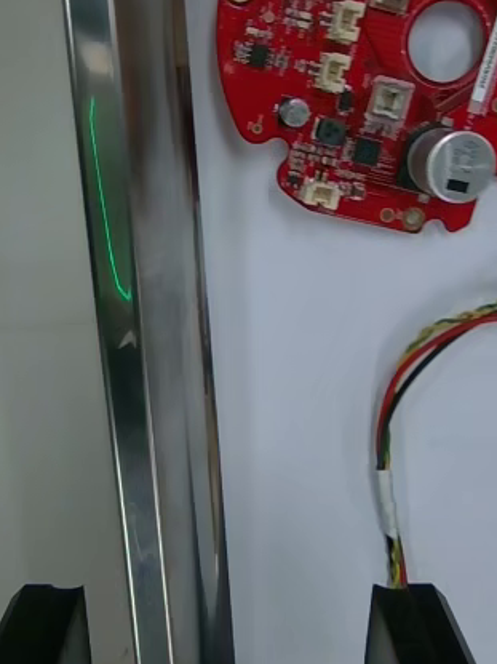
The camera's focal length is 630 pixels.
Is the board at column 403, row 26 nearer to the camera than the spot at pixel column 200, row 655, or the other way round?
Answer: The board at column 403, row 26
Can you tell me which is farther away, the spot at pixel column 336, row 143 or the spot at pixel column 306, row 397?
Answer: The spot at pixel column 306, row 397
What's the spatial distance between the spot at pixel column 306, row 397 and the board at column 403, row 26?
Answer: Approx. 4.0 inches
